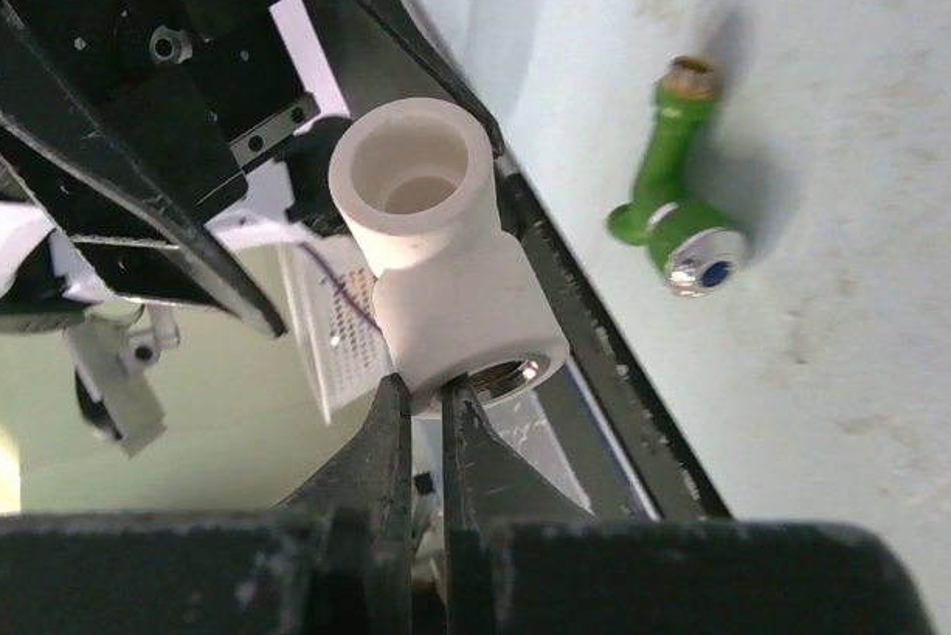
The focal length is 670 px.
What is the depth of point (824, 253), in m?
0.263
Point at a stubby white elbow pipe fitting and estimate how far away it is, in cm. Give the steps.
Location: (463, 311)
Opposite edges: (384, 105), (498, 400)
Span in pixels = √((498 - 384)² + (400 - 105)²) = 316 px
Physical span ≈ 6.6 cm
Depth = focal length · physical span / span in pixels = 670 · 6.6 / 316 = 14.0 cm
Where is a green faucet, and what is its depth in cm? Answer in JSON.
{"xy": [672, 222], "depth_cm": 29.7}
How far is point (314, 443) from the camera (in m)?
2.058
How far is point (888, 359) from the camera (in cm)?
24.6
